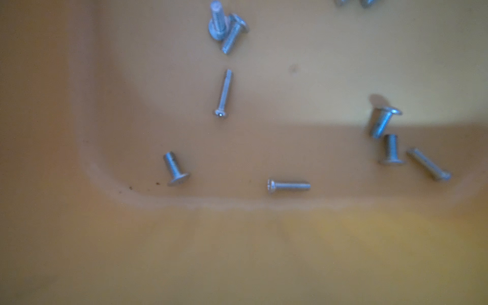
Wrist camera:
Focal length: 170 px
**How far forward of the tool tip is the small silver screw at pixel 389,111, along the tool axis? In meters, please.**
It's 0.025 meters.

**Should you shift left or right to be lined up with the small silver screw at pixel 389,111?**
I'm going with right.

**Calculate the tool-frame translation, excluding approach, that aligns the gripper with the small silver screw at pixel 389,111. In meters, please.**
You'd move 0.073 meters right and 0.065 meters up.

